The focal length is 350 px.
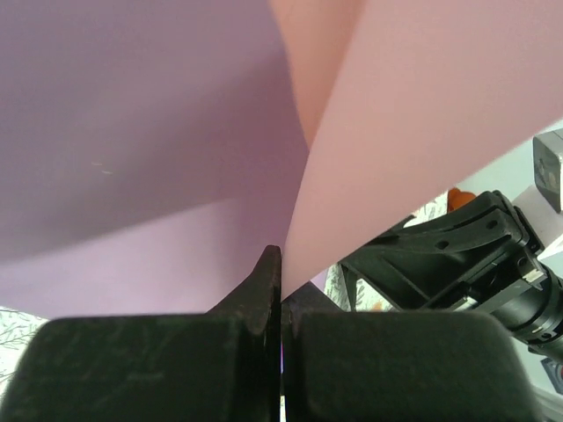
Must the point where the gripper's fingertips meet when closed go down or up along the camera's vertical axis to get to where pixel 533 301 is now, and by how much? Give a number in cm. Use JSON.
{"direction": "down", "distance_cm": 4.2}

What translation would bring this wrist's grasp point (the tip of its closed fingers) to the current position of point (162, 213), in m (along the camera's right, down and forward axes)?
(-0.075, -0.018, 0.069)

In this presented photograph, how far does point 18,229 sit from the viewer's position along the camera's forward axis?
165 mm

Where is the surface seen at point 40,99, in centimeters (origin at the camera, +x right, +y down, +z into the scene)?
(-11.2, -5.3, 16.1)

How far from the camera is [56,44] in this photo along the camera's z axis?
161 mm

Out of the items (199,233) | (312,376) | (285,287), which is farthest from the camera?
(199,233)

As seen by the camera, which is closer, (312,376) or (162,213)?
(312,376)

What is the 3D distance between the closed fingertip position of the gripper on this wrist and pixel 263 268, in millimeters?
30

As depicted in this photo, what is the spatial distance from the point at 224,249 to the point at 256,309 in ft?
0.592

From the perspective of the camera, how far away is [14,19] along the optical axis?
14.8cm

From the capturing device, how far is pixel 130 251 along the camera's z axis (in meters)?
0.208

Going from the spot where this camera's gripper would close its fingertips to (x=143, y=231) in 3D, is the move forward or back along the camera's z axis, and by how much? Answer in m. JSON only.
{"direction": "forward", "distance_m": 0.062}

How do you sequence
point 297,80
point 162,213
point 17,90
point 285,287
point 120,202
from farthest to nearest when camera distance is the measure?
1. point 297,80
2. point 162,213
3. point 120,202
4. point 17,90
5. point 285,287

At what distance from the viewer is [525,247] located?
0.700ft

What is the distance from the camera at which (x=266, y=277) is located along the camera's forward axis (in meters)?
0.111

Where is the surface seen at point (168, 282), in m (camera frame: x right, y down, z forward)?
(-0.074, 0.048, 0.232)

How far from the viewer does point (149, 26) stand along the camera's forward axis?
189 mm

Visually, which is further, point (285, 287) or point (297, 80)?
point (297, 80)

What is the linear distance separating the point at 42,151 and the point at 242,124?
127 millimetres

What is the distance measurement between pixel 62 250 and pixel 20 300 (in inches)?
1.19

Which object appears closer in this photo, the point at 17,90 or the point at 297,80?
the point at 17,90

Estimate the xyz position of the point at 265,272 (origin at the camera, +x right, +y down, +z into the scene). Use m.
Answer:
(-0.004, 0.020, 0.115)

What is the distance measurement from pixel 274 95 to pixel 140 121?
109 millimetres

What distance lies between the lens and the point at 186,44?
0.680 feet

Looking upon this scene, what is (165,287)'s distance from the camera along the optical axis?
0.757 ft

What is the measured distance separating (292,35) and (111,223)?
0.616 ft
